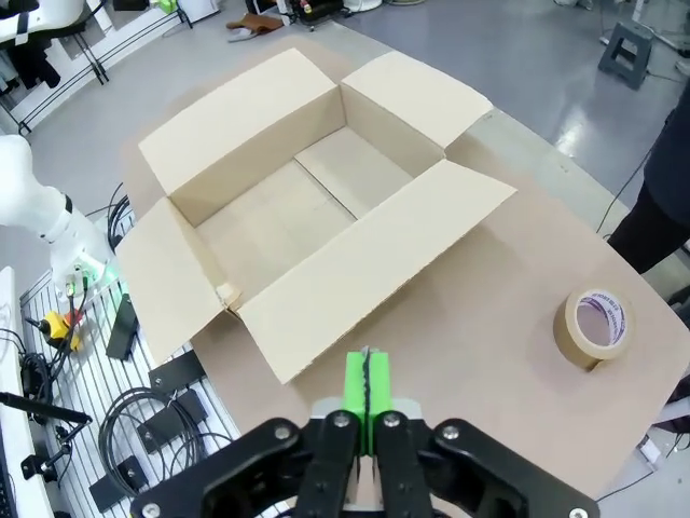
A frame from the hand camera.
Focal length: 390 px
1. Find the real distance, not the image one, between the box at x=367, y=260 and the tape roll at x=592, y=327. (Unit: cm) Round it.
Approximately 33 centimeters.
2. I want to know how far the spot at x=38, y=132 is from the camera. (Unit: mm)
Approximately 2732 millimeters.
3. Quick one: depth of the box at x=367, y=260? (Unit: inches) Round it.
Approximately 17 inches.
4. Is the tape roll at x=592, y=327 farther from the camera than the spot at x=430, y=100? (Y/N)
N.
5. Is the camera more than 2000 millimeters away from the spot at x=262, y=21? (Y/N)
Y.
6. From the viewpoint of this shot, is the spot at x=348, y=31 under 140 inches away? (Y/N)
Y.
